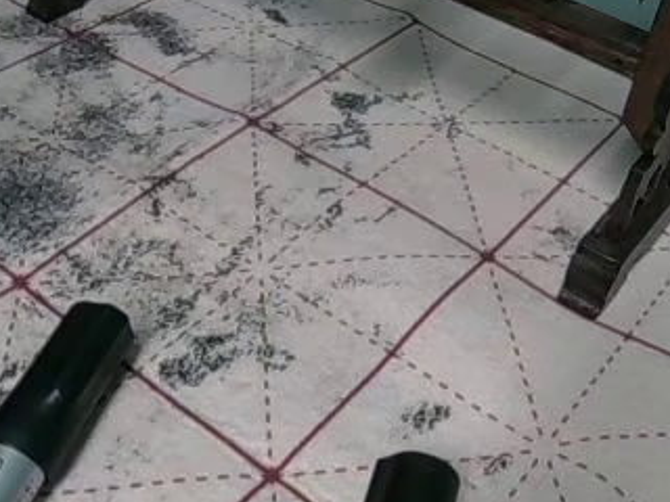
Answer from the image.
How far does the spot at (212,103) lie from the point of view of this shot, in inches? 12.3 in.
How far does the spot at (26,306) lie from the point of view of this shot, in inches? 9.4 in.
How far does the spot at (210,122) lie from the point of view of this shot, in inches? 12.0 in.
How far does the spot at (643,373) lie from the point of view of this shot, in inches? 8.8 in.
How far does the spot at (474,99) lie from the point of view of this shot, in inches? 12.6 in.
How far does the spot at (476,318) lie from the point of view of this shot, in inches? 9.4 in.
